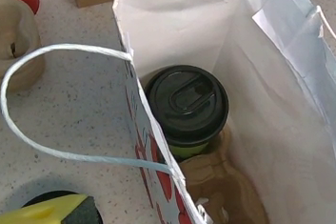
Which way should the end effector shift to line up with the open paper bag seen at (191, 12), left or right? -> left
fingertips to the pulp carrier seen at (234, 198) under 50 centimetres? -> yes
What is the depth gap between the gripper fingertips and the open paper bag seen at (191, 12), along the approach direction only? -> 0.254 metres
